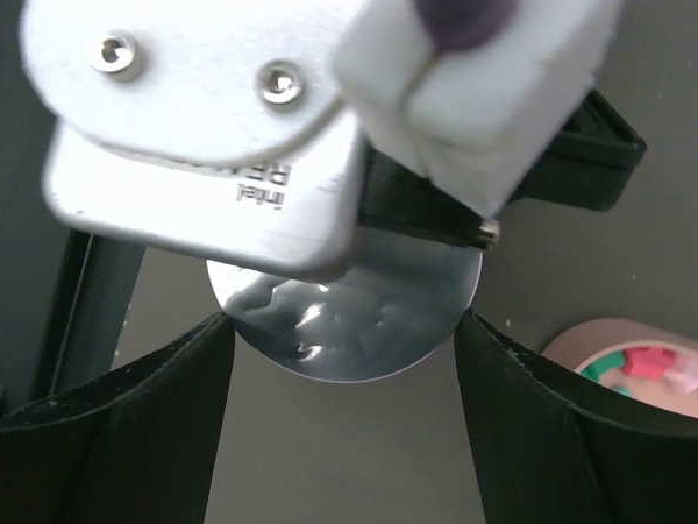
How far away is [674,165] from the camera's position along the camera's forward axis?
21.4 centimetres

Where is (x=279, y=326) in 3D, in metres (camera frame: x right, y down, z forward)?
(-0.022, 0.020, 0.144)

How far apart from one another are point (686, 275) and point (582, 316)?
0.054 m

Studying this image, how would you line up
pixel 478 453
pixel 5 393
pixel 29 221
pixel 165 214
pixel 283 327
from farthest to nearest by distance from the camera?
pixel 5 393
pixel 29 221
pixel 283 327
pixel 478 453
pixel 165 214

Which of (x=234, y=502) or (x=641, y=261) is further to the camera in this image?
(x=234, y=502)

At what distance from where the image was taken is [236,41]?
2.22 inches

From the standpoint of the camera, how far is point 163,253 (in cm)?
24.6

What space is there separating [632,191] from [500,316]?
0.288 feet

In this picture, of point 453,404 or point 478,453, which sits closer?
point 478,453

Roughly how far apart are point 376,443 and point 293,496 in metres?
0.060

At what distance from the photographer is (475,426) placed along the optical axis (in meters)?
0.123

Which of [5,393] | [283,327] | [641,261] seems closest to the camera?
[283,327]

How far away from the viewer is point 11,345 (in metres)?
0.261

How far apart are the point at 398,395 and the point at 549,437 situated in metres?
0.176

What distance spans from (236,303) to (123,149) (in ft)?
0.286

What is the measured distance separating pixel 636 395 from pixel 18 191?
0.341 meters

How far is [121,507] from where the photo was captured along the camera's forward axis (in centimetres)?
7.6

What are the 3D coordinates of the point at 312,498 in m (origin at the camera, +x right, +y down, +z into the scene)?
(-0.021, 0.138, 0.264)

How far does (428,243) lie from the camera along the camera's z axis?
0.135m

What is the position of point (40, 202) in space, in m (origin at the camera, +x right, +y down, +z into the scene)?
(-0.165, -0.032, 0.244)

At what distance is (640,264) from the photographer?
0.224 m

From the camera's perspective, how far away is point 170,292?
0.249 metres
